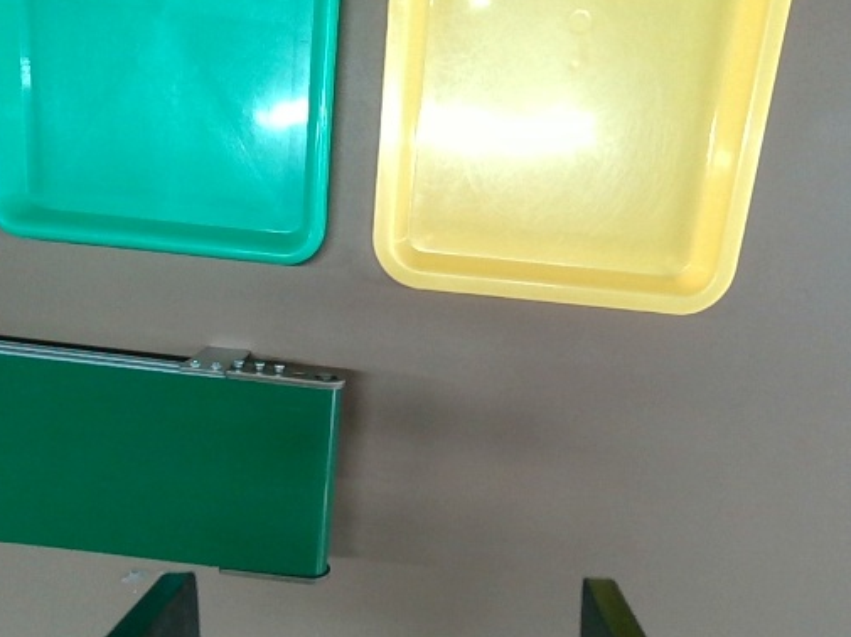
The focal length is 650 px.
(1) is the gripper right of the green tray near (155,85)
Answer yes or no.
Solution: yes
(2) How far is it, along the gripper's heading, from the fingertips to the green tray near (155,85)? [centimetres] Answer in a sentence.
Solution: Projected onto the approach axis, the distance from the fingertips to the green tray near (155,85) comes to 34 centimetres.
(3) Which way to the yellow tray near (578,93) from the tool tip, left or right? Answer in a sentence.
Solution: From the hand's current position, the yellow tray near (578,93) is to the right.
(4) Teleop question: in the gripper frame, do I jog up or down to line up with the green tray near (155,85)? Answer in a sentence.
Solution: For pointing at the green tray near (155,85), the required vertical shift in the gripper's own frame is up.
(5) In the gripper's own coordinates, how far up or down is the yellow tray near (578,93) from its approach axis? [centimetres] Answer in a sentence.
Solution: In gripper coordinates, the vertical correction needed to align with the yellow tray near (578,93) is 21 centimetres up.
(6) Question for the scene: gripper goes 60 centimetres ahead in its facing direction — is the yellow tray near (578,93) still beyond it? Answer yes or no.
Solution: no
